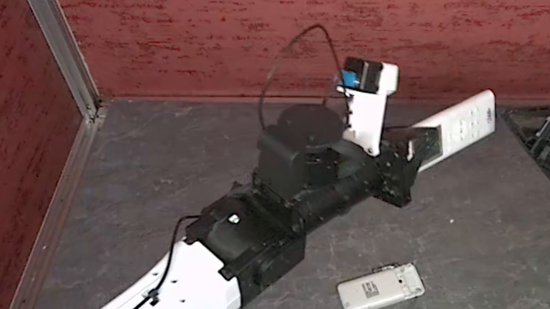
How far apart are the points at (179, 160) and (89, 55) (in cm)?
27.5
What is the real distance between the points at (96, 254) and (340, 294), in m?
0.404
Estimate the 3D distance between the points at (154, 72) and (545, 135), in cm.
83.1
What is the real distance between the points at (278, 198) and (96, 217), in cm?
65.0
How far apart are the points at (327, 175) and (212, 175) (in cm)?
63.2
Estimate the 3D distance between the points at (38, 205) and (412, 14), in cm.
74.7
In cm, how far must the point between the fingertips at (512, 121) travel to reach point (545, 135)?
9.0
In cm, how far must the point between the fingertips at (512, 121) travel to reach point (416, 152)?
15.2
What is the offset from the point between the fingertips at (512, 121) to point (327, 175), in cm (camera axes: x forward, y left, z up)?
-21.6, 21.5, -6.1
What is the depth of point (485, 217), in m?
1.067
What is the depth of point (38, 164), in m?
1.093
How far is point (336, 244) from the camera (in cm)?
102.9
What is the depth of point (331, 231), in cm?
104.6
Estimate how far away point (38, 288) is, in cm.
99.4
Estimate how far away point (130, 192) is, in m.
1.095
